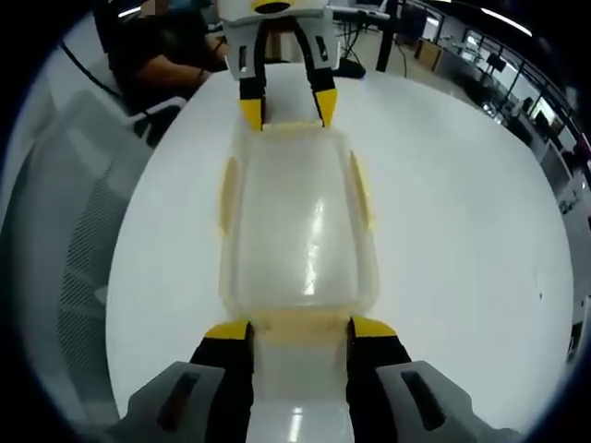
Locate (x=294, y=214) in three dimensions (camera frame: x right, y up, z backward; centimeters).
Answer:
(-0.4, 0.9, -15.5)

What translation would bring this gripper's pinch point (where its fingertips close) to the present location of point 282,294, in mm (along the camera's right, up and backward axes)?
(-23, 8, 0)

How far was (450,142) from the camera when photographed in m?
0.210

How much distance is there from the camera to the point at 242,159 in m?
0.179

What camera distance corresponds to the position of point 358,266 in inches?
5.40

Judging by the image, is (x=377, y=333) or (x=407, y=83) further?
(x=407, y=83)

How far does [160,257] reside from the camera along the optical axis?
5.48 inches

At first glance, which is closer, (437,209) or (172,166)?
(437,209)

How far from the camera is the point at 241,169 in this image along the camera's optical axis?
170mm

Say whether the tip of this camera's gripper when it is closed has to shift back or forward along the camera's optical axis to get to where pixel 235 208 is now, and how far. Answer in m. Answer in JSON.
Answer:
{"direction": "forward", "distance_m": 0.026}

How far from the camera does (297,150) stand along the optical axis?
0.603ft

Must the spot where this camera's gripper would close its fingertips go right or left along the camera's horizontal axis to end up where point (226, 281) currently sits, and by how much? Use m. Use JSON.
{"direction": "left", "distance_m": 0.064}

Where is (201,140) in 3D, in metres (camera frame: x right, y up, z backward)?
(-0.117, 0.103, -0.197)

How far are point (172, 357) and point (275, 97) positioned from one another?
32.5 centimetres

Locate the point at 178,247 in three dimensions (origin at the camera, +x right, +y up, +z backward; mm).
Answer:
(-102, -18, -143)

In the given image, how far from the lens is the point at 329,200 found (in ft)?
0.526

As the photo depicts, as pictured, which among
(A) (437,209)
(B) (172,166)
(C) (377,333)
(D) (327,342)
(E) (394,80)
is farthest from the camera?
(E) (394,80)

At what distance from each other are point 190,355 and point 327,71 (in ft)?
0.870

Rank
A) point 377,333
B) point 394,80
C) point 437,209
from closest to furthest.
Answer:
point 377,333 → point 437,209 → point 394,80

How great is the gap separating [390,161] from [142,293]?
0.274m

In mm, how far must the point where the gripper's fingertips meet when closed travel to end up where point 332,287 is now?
18

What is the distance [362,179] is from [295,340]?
0.139 m

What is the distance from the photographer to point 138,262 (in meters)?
0.136

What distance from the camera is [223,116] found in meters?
0.217

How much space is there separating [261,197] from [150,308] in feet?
0.457

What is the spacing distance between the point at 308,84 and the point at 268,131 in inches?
5.76

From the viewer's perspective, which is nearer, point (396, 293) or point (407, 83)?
point (396, 293)
